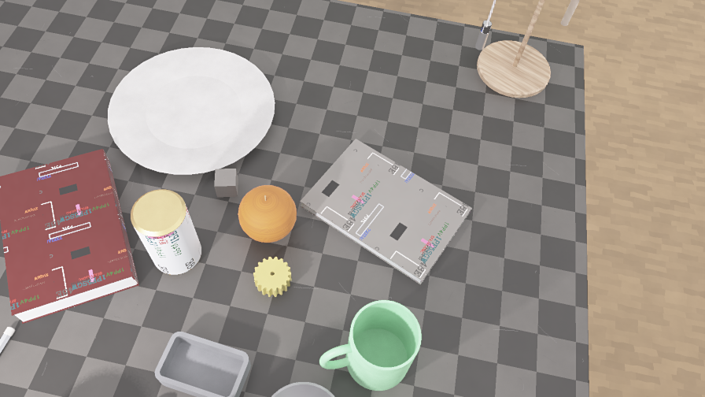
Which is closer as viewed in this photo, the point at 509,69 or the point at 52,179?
the point at 52,179

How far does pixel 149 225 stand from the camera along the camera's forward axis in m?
0.688

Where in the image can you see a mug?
[378,344]

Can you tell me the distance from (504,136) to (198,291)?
53.7cm

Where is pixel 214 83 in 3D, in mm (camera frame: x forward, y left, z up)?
(961, 231, 193)

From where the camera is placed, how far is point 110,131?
0.885 meters

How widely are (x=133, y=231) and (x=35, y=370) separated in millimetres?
212

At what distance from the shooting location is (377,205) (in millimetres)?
846

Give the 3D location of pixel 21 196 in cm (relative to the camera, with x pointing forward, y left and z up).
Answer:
(80.0, 46.0, 0.3)

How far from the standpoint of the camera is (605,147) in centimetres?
190.1

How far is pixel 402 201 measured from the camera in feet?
2.795

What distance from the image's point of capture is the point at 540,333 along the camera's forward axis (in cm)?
77.5

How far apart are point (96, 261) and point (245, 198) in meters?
0.209

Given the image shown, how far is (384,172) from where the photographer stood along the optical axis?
0.877 meters

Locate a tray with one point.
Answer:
(202, 367)

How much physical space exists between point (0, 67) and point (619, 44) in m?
2.022

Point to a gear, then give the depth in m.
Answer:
[272,276], 0.771 m

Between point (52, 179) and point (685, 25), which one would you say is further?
point (685, 25)

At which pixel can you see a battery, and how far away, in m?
(483, 35), 0.906 m

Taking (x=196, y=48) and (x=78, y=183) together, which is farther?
(x=196, y=48)

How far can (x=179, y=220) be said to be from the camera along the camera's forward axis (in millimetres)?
694
